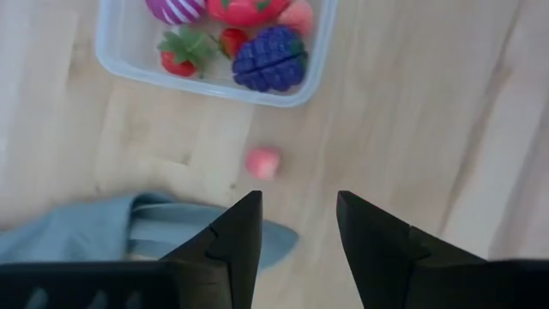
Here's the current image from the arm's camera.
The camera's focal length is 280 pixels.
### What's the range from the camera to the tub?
217mm

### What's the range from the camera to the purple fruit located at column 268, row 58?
202mm

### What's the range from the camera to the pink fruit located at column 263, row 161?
240mm

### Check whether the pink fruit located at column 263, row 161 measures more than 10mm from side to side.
yes

